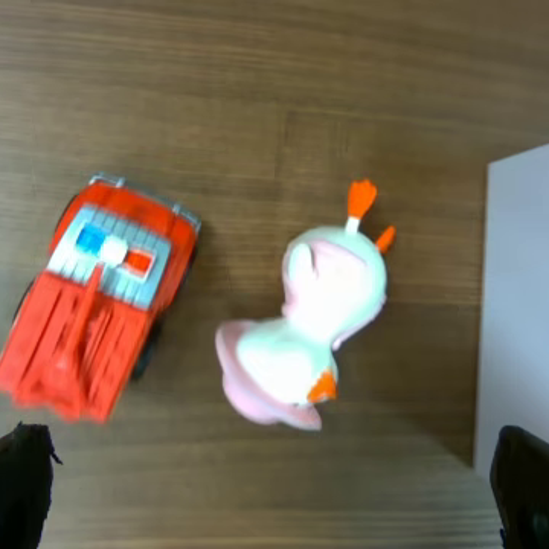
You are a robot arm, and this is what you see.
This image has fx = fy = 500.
Moving the red toy truck only sideways to close the gap with the pink duck toy, does it go right or left?
=> Right
Want the red toy truck closer to the image centre? Push it from which side, left or right?
=> Left
